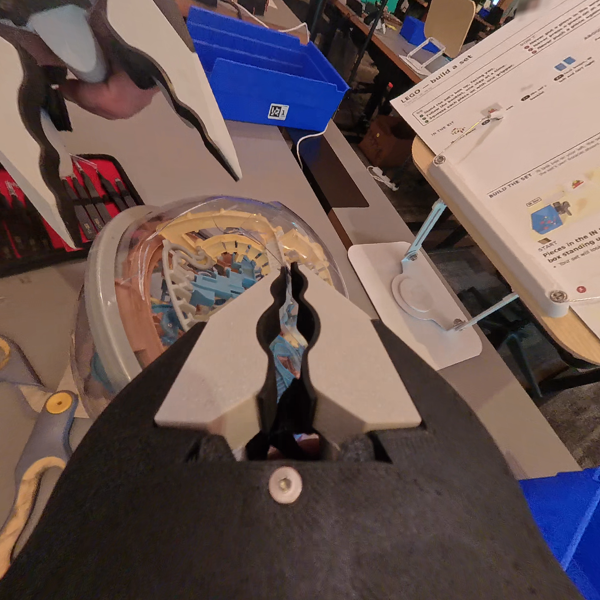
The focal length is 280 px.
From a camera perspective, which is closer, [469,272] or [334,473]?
[334,473]

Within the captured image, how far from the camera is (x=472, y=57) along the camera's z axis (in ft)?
1.214

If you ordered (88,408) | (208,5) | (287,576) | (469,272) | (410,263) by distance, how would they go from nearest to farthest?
(287,576)
(88,408)
(410,263)
(208,5)
(469,272)

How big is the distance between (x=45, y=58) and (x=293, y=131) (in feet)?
1.765

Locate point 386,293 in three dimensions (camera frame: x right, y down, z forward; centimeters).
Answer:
(13.3, -1.1, 44.1)

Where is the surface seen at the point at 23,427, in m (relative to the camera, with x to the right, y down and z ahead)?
(-0.223, 0.103, 0.217)

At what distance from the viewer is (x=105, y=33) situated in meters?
0.143

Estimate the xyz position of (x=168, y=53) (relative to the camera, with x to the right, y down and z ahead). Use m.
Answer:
(-0.068, -0.128, 0.138)

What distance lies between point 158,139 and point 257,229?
0.403 metres

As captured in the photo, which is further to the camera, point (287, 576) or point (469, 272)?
point (469, 272)

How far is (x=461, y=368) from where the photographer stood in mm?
416

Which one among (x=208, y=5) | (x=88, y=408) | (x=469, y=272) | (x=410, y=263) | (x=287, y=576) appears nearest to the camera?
(x=287, y=576)

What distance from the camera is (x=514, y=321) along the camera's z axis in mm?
1433

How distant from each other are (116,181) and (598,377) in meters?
2.076

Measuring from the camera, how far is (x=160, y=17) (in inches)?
5.24

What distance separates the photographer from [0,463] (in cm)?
20.3

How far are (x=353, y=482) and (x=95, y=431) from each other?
0.183 feet

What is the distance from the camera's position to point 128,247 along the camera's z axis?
0.144 meters

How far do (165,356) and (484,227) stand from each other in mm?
334

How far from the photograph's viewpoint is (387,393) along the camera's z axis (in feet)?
0.236

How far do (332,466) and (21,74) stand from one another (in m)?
0.203

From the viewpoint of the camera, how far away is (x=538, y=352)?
1.761 metres

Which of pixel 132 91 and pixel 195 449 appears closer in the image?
pixel 195 449
